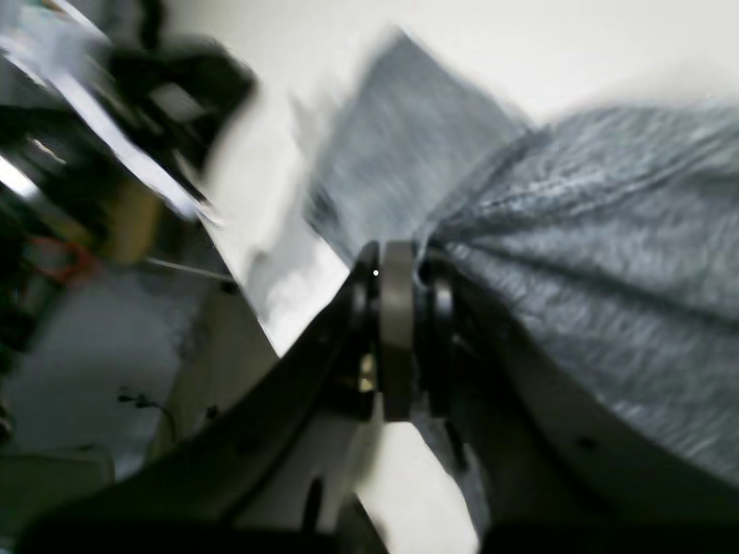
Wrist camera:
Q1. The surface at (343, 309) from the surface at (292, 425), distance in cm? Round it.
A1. 3 cm.

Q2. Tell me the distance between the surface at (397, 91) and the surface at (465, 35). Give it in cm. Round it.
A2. 6 cm.

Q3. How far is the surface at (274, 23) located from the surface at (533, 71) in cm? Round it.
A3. 29 cm.

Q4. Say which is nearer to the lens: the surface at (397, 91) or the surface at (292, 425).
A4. The surface at (292, 425).

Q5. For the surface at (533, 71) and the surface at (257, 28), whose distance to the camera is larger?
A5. The surface at (257, 28).

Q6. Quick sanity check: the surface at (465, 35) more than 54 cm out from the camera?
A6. No.

